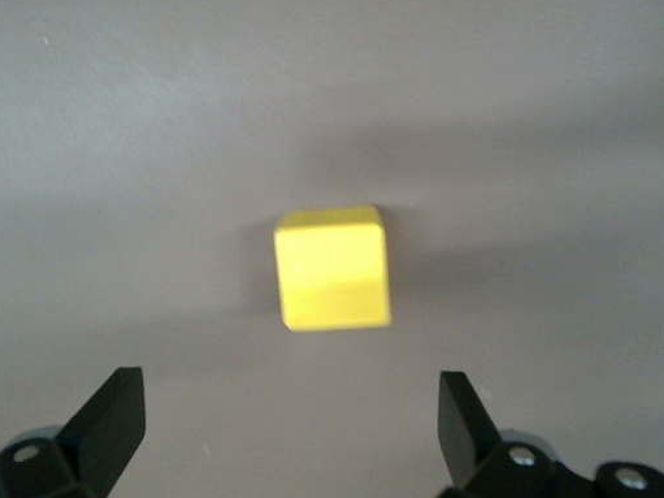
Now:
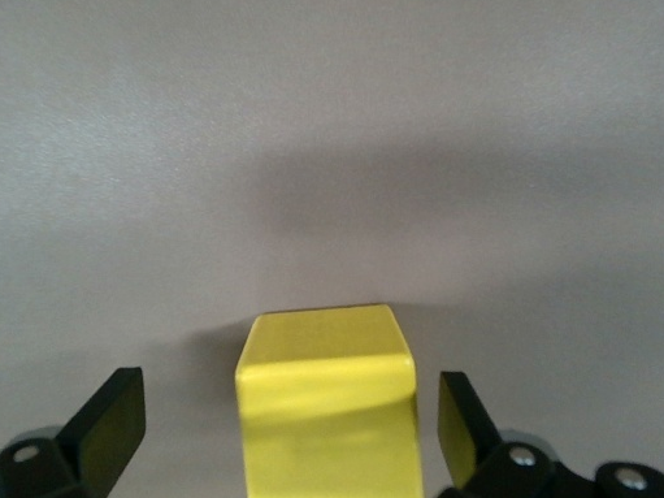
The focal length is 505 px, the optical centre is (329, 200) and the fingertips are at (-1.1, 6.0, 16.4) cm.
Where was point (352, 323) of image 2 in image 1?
[349, 211]
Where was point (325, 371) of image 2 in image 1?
[329, 231]
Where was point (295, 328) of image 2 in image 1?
[312, 213]
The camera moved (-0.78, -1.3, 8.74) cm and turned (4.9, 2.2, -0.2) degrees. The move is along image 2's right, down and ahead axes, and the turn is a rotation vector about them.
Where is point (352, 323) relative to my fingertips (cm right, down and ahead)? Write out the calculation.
Match in image 1: (349, 211)
Lens distortion: small
Corrected for the turn = (349, 211) rotated by (-4.9, -2.2, 0.2) degrees = (330, 254)
Shift in y = 254 - 323 = -69 px
Pixels from centre = 254 - 200 = 54 px
Depth = (focal length * move down - pixels from centre * move ahead) / shift = (505 * (-1.3) - 54 * 8.74) / (-69) = (-656.5 - 471.96) / (-69) = -1128.46 / (-69) = 16.4 cm
Right of the camera = (x - centre x) * depth / focal length = (352 - 329) * 16.4 / 505 = 0.7 cm
Down from the camera = (y - centre y) * depth / focal length = (323 - 200) * 16.4 / 505 = 4.0 cm
Offset = (right, down, depth) - fingertips = (0.7, 4.0, 16.4) - (-1.1, 6.0, 16.4) = (1.8, -2.0, 0.0) cm
If I closed now, would that point be between the fingertips? no
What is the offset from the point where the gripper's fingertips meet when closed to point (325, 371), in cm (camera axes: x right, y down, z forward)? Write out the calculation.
Match in image 1: (329, 231)
Lens distortion: small
Corrected for the turn = (329, 231) rotated by (-4.9, -2.2, 0.2) degrees = (309, 275)
Shift in y = 275 - 371 = -96 px
Pixels from centre = 275 - 200 = 75 px
Depth = (focal length * move down - pixels from centre * move ahead) / shift = (505 * (-1.3) - 75 * 8.74) / (-96) = (-656.5 - 655.5) / (-96) = -1312 / (-96) = 13.7 cm
Right of the camera = (x - centre x) * depth / focal length = (325 - 329) * 13.7 / 505 = -0.1 cm
Down from the camera = (y - centre y) * depth / focal length = (371 - 200) * 13.7 / 505 = 4.6 cm
Offset = (right, down, depth) - fingertips = (-0.1, 4.6, 13.7) - (-1.1, 6.0, 16.4) = (1.0, -1.4, -2.7) cm
If I closed now, would that point be between the fingertips? maybe
